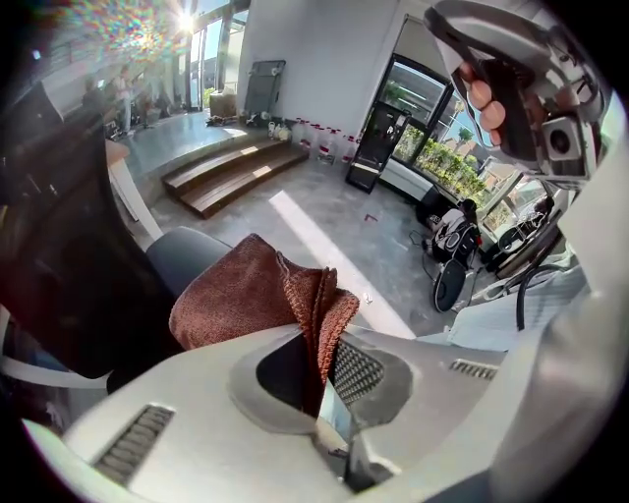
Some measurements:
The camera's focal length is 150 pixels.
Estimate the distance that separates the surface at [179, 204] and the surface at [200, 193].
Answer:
0.25 metres
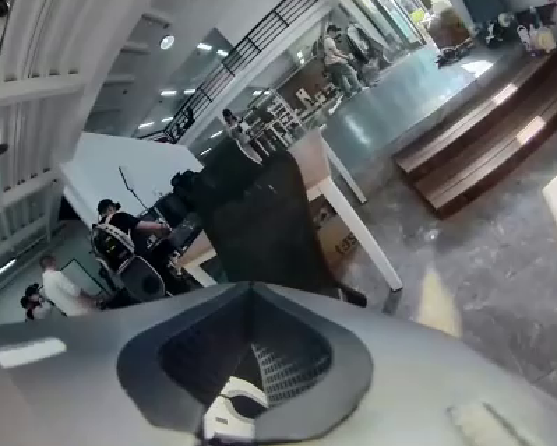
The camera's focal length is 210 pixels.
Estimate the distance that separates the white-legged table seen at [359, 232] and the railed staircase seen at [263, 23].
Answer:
7.97 metres
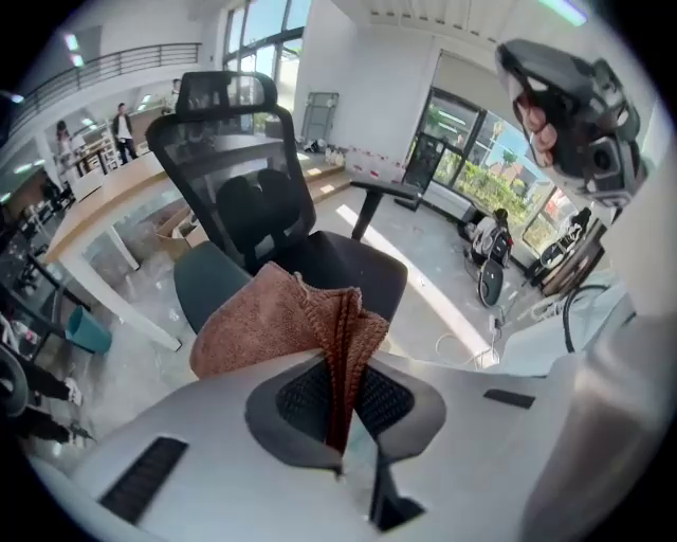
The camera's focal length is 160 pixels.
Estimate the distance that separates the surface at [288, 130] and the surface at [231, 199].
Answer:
0.39 metres
